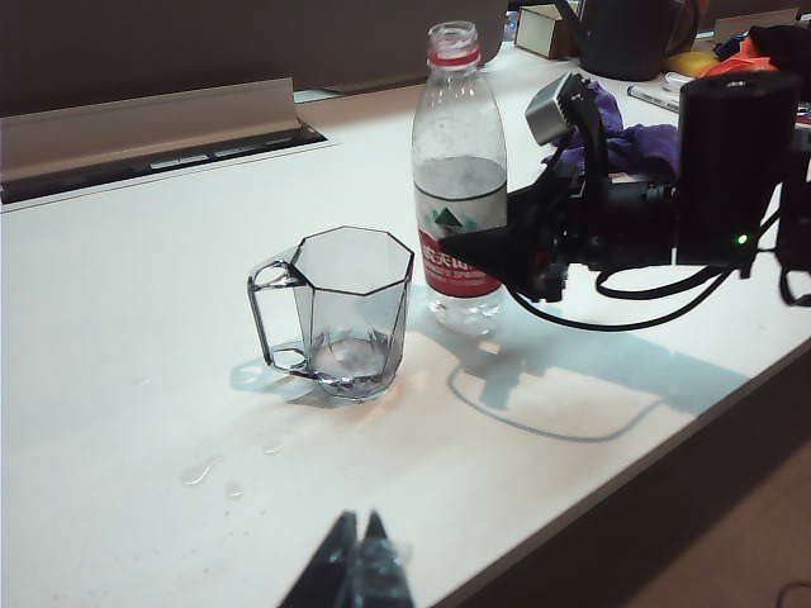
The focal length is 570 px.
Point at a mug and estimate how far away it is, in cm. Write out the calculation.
Position in the image: (349, 305)
Edge pixels: (248, 301), (406, 320)
Size in pixels = sqrt((406 - 248)**2 + (320 - 301)**2) = 159 px
Real size ~ 10.2 cm
Depth = focal length * real size / size in pixels = 570 * 10.2 / 159 = 36.6 cm
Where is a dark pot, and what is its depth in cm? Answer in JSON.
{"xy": [627, 31], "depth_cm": 100.5}
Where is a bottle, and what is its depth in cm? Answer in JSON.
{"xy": [459, 190], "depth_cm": 37.9}
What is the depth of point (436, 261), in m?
0.425
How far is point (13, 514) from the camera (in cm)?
32.8
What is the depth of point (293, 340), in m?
0.456
